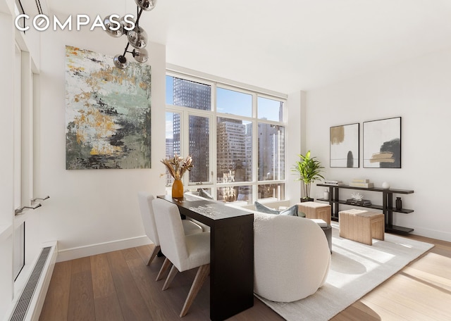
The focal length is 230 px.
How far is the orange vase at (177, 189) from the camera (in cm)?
280.7
